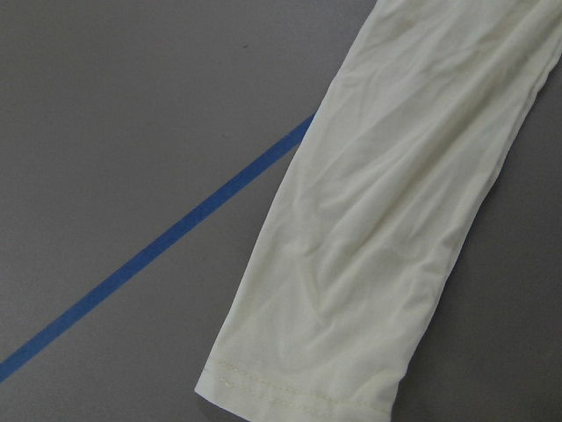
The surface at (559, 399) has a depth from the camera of 182 mm.
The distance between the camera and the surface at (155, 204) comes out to 256 mm.
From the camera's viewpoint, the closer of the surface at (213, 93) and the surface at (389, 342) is the surface at (389, 342).
